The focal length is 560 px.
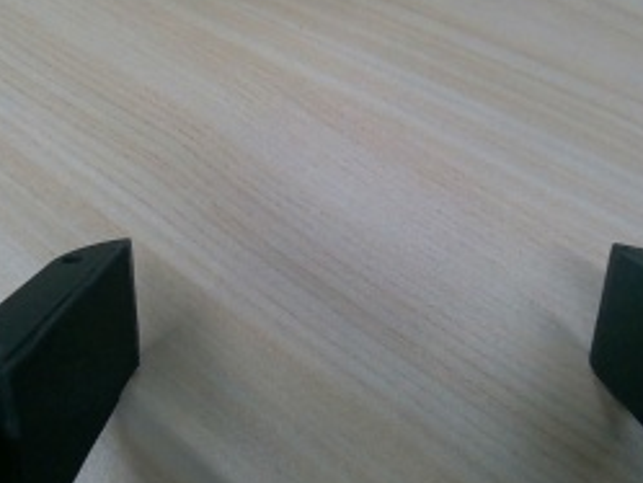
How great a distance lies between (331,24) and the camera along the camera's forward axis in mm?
142

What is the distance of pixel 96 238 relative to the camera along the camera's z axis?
0.114 m

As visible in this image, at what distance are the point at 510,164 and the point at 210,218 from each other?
0.066m

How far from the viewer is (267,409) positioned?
0.328 ft

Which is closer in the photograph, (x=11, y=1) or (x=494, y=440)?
(x=494, y=440)

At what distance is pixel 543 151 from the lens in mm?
126

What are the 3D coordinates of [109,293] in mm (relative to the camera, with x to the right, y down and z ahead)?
(-29, 7, 76)

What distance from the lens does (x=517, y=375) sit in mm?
104

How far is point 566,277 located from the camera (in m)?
0.113

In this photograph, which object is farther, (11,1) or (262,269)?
(11,1)

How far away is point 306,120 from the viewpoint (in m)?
0.128

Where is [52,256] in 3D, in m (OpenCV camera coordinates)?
(-0.054, 0.003, 0.112)

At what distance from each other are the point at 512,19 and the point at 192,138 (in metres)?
0.088

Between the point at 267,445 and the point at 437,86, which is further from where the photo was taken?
the point at 437,86

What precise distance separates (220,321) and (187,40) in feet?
0.244

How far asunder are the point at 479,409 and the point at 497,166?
0.173ft

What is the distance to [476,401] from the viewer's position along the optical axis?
4.00 inches

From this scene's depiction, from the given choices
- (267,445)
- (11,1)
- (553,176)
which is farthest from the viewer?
(11,1)

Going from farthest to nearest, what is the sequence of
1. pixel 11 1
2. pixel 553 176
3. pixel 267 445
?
1. pixel 11 1
2. pixel 553 176
3. pixel 267 445

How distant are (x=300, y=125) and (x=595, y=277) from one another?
0.228 feet

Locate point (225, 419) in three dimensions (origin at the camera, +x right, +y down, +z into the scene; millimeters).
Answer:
(-17, 31, 99)

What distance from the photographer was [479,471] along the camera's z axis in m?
0.097
